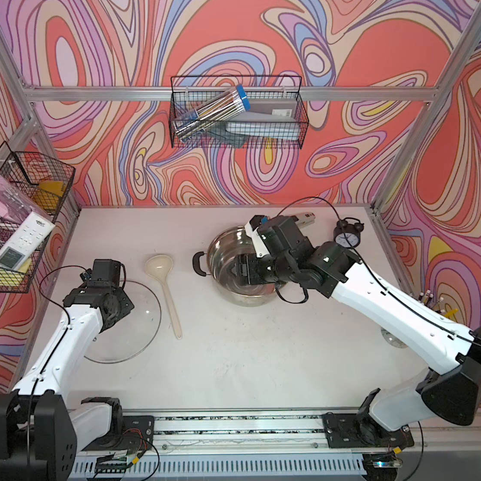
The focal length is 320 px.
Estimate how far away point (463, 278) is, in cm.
84.5
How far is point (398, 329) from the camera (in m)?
0.456
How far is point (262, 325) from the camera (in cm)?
91.8
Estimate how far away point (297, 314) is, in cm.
94.6
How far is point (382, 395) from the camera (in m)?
0.636
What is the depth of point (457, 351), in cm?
41.7
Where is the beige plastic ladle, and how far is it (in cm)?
(175, 321), 92.2 cm
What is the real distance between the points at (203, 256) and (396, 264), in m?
0.677
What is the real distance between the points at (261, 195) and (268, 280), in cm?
64.8
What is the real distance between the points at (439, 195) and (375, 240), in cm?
26.4
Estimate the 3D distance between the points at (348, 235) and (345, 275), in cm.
62.6
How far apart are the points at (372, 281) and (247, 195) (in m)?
0.795
